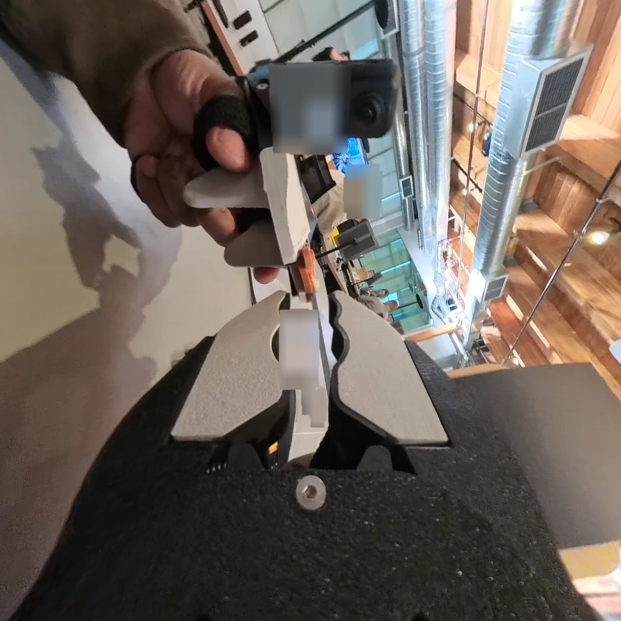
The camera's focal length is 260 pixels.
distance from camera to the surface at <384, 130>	19.6 cm
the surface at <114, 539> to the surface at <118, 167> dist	26.1 cm
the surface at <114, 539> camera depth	4.4 cm
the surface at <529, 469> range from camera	46.5 cm
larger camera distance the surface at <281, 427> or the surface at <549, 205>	the surface at <549, 205>
